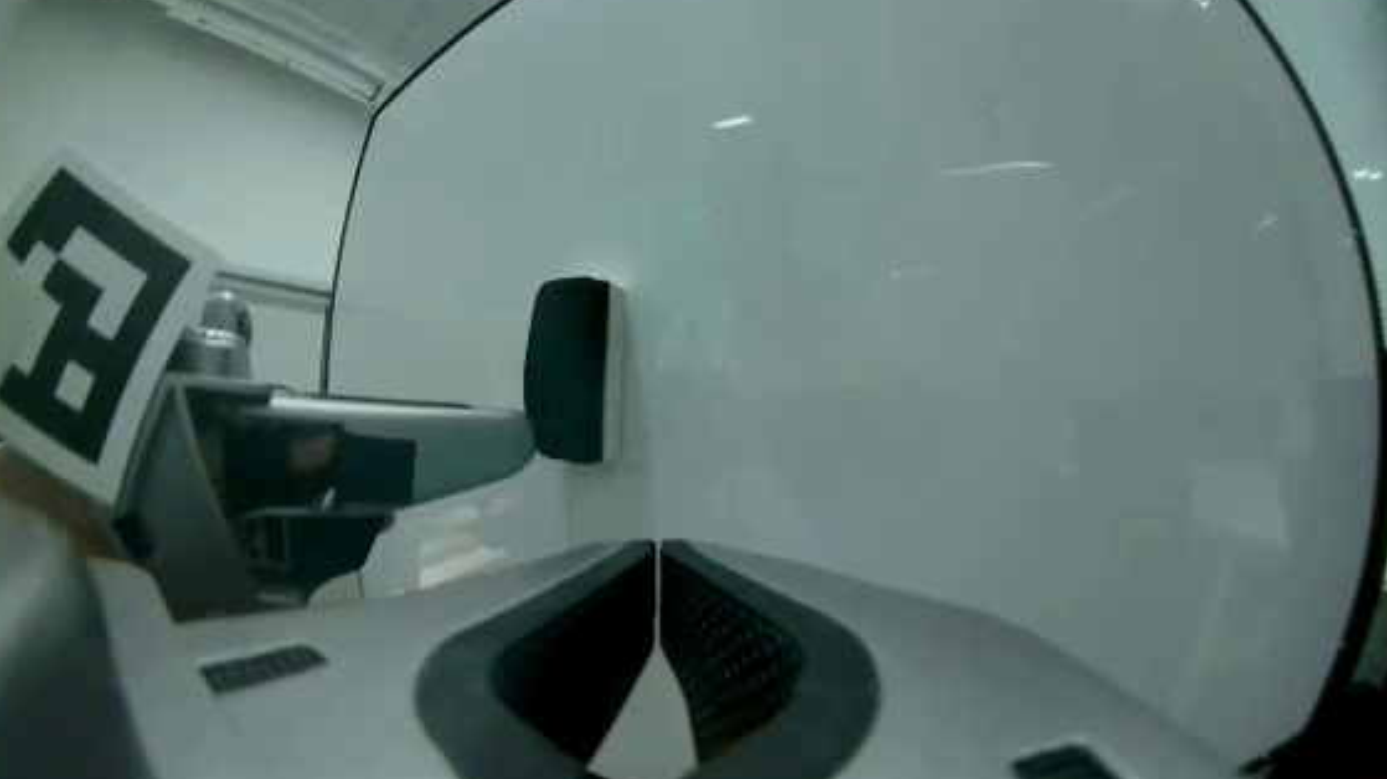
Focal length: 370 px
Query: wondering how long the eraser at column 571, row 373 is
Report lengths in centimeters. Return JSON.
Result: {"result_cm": 10.6}
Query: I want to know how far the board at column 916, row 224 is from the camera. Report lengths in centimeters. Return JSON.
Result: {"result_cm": 16.0}
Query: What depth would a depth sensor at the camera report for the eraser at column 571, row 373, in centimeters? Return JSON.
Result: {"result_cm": 20.8}
